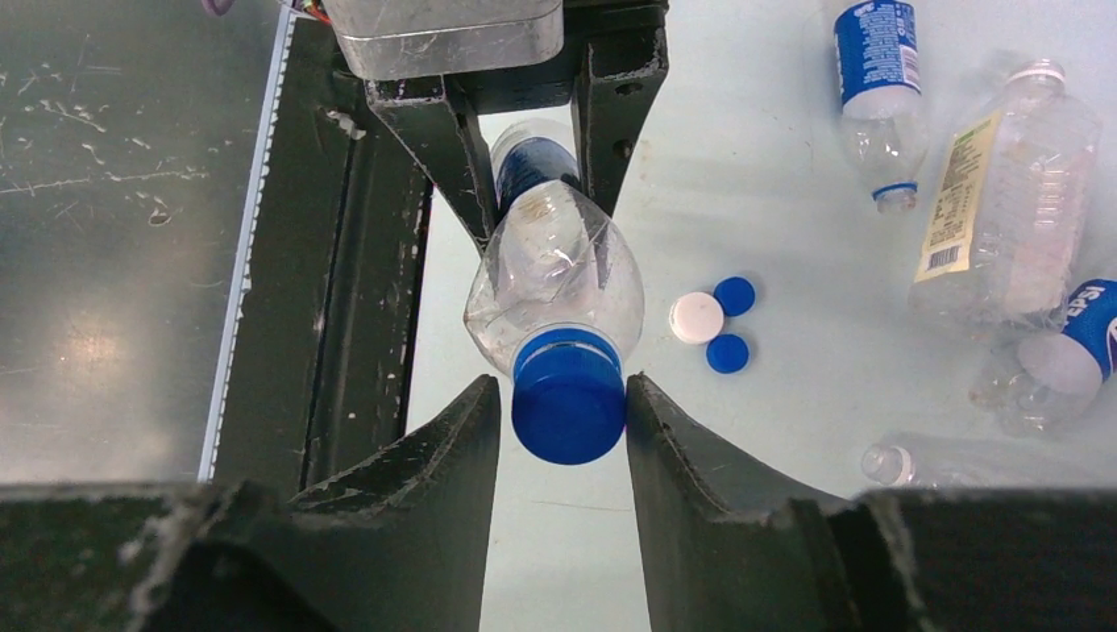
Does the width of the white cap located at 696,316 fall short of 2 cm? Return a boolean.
false
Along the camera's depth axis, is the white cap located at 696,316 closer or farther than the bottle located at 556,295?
farther
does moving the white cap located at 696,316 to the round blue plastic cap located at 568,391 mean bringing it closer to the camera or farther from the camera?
closer
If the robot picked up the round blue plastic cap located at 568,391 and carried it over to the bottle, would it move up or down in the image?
up
